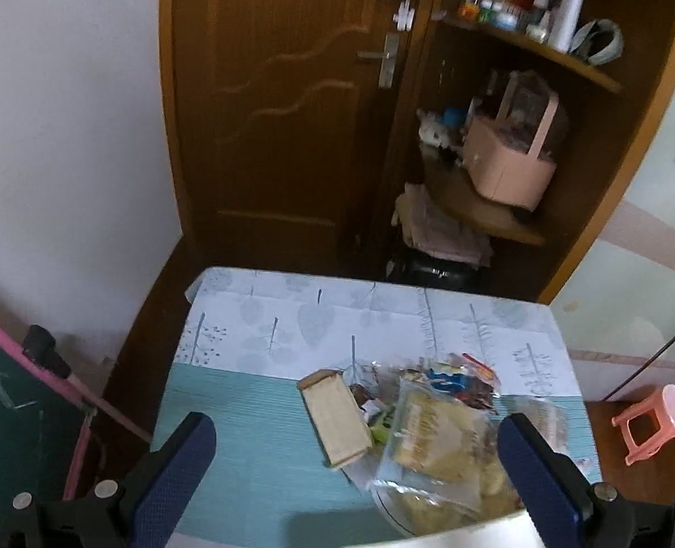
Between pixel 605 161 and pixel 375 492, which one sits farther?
pixel 605 161

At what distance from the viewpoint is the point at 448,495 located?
31.5 centimetres

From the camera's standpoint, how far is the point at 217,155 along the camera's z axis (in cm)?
128.1

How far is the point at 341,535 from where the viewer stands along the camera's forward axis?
0.312 metres

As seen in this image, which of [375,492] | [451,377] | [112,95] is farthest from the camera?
[112,95]

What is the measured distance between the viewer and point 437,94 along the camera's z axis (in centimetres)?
103.6

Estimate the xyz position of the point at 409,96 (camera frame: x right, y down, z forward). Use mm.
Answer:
(233, -609, 1054)

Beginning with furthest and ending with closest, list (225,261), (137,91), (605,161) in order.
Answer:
(225,261) > (137,91) > (605,161)

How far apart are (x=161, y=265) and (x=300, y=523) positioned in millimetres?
1320

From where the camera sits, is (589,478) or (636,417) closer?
(589,478)

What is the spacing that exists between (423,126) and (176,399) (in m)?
0.986

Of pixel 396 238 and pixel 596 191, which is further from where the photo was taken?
pixel 396 238

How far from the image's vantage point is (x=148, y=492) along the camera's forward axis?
6.2 centimetres

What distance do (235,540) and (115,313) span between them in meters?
1.020

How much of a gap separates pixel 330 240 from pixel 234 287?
1.015m

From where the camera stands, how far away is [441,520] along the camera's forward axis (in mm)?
311

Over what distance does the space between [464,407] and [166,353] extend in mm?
1125

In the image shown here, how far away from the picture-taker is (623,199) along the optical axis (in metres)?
0.548

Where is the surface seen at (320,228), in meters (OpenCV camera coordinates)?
(-0.073, -0.199, 1.509)

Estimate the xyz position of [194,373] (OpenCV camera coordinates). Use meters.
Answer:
(-0.202, 0.133, 0.443)

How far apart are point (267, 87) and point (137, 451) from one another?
1.307 metres

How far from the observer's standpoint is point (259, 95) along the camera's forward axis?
43.51 inches

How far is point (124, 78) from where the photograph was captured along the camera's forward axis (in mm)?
821
